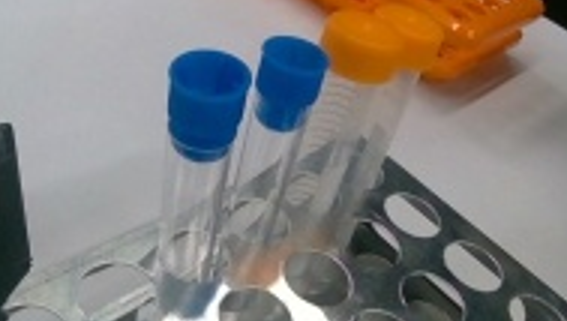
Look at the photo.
Checking the spot at pixel x=493, y=154 against the spot at pixel x=187, y=133, the one with less depth is the spot at pixel x=187, y=133.
The distance from the camera to the spot at pixel x=193, y=283 comes out to 0.162 meters.
Of the spot at pixel x=295, y=190 and the spot at pixel x=133, y=67, the camera is farther from the spot at pixel x=133, y=67.
The spot at pixel x=484, y=208 is at a depth of 0.345 meters.
The picture puts the spot at pixel x=373, y=79 at a depth of 0.166 meters.
